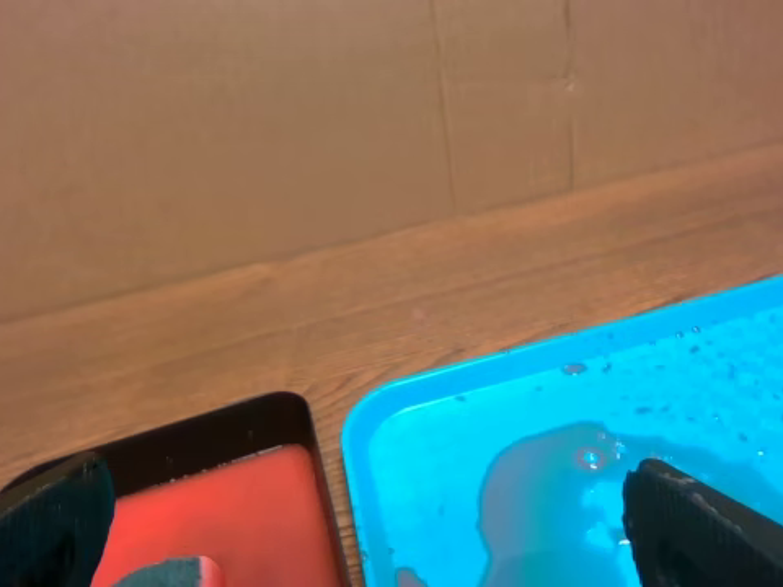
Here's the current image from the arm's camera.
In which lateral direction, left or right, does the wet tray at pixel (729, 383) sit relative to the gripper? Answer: Right.
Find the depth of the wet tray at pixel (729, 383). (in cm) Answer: Roughly 32.0 cm.
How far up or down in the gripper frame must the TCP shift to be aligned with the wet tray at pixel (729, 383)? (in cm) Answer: Down: 11.7 cm.
